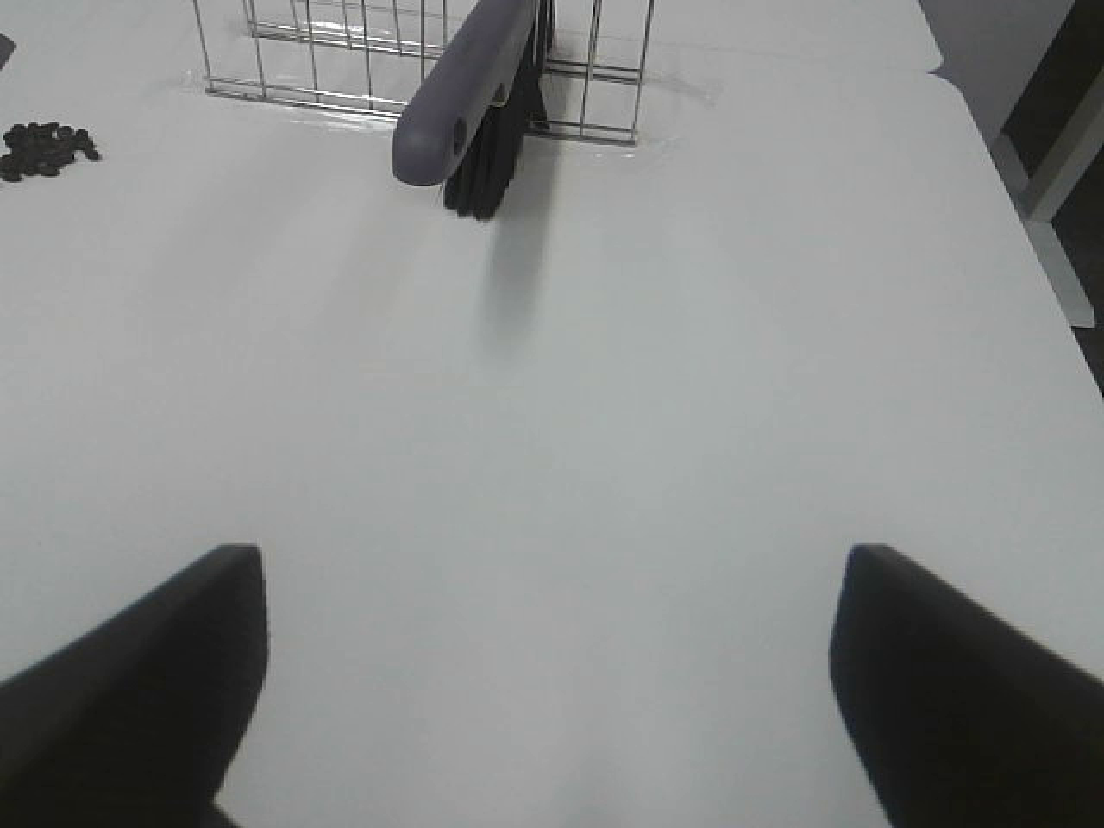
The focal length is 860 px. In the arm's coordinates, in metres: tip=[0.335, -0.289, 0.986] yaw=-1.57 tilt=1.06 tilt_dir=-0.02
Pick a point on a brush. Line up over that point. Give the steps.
Brush: pixel (475, 104)
Spot straight below the gripper: below the picture
Error right in the picture ~ -0.026 m
Error up in the picture ~ 0.297 m
Picture right, in the arm's axes = (cos(yaw), sin(yaw)) = (cos(-1.57), sin(-1.57)) = (0.001, -1.000)
Picture up, in the arm's axes = (-sin(yaw), cos(yaw)) = (1.000, 0.001)
Move = error right * picture right + error up * picture up = -0.026 * (0.001, -1.000) + 0.297 * (1.000, 0.001) = (0.297, 0.026) m
New position = tip + move = (0.335, -0.289) + (0.297, 0.026) = (0.632, -0.263) m
Length of the move = sqrt(0.297**2 + 0.026**2) = 0.298 m
Lined up before the move (within 0.02 m)? 0.298 >= 0.02, so no
